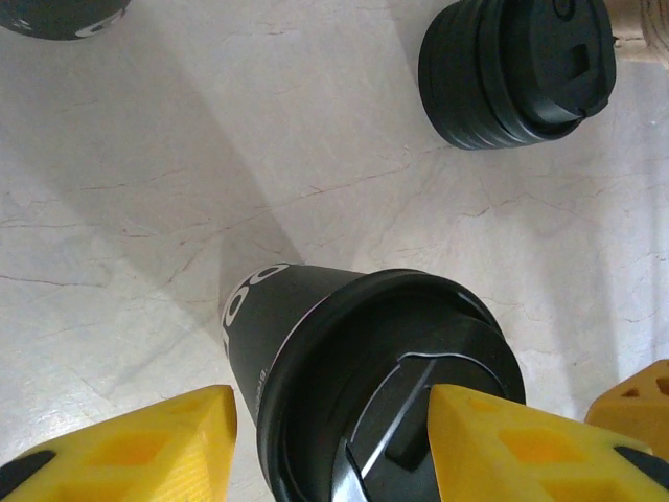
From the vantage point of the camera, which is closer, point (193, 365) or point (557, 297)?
point (193, 365)

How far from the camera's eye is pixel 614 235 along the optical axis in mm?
365

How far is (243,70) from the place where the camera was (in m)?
0.19

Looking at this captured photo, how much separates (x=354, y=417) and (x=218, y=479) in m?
0.03

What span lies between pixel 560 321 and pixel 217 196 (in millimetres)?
302

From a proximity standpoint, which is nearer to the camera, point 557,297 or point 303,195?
point 303,195

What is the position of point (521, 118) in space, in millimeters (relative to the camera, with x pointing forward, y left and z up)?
(204, -97, 67)

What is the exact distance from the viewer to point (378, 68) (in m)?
0.23

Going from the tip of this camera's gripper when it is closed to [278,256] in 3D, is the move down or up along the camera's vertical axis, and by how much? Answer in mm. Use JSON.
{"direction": "up", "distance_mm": 33}

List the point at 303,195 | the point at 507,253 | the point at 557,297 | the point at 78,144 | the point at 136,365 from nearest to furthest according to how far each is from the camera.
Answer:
the point at 78,144, the point at 136,365, the point at 303,195, the point at 507,253, the point at 557,297

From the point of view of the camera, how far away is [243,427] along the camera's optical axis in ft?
0.72

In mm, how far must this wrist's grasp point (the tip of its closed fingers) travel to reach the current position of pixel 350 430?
8

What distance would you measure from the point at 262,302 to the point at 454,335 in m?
0.07

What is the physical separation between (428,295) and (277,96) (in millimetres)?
133

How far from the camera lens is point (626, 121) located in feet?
1.15

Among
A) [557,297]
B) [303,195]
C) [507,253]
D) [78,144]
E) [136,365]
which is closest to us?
[78,144]

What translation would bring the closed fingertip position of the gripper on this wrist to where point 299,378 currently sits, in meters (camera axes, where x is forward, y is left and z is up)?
(0.012, 0.008, 0.003)

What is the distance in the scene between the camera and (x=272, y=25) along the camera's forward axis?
0.646 ft

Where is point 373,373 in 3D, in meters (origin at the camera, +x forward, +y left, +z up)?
(0.098, -0.011, -0.029)

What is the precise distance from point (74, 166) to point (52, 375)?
3.53 inches

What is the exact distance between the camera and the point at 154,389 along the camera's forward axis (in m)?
0.20

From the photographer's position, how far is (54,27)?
0.442 feet

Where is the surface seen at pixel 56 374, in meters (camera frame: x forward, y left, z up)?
(0.175, 0.117, -0.053)

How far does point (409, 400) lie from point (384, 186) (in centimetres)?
15.9

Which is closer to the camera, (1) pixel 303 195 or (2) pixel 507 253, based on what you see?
(1) pixel 303 195

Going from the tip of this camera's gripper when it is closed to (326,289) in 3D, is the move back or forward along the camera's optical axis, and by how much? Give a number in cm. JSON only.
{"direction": "forward", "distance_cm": 3.5}

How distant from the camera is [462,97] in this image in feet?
0.72
